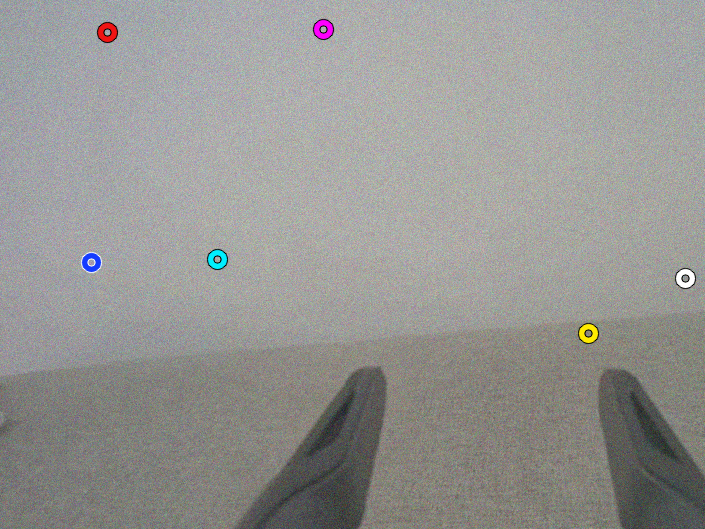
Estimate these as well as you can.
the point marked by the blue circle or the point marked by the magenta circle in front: The point marked by the magenta circle
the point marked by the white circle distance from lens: 51.8 centimeters
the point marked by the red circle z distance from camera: 62.9 centimeters
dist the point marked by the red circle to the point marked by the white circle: 64.2 centimeters
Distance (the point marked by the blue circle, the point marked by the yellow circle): 62.0 centimeters
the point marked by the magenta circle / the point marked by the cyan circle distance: 28.9 centimeters
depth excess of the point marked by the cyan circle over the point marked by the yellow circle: 31.6 centimeters
